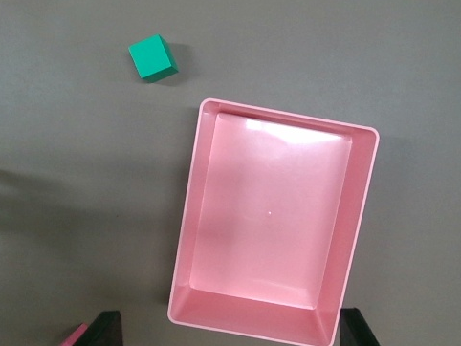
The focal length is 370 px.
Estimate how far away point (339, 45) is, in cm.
57.4
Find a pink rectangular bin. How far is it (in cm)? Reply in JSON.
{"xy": [277, 187], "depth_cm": 60.2}
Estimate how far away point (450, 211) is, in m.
0.601
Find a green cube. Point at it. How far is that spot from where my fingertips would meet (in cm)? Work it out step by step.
Where the fingertips would meet: pixel (231, 314), depth ≈ 16.4 cm
Green cube: pixel (154, 61), depth ≈ 53.5 cm
Forward = object depth - fingertip depth = 53.5 - 16.4 = 37.1 cm
Right of the fingertips ≈ -13.6 cm
Down from the fingertips ≈ -23.2 cm
Total distance = √(forward² + right² + down²) = √(37.1² + (-13.6)² + (-23.2)²) = 45.8 cm
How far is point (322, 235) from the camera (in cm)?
60.9
